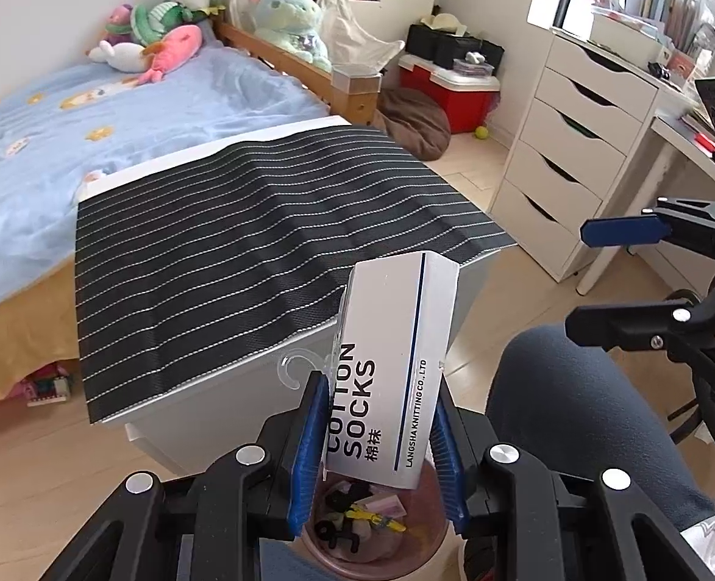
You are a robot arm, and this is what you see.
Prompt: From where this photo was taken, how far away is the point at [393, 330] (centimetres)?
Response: Close to 9.9 centimetres.

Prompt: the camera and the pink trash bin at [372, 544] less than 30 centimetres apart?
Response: Nope.

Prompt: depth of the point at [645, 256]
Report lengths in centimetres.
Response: 119.2 centimetres, roughly.

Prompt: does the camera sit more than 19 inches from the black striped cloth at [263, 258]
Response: Nope.

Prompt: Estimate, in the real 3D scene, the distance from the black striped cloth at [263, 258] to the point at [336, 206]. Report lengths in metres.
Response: My estimate is 0.102 metres.

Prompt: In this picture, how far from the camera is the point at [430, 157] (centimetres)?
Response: Looks like 142.5 centimetres.

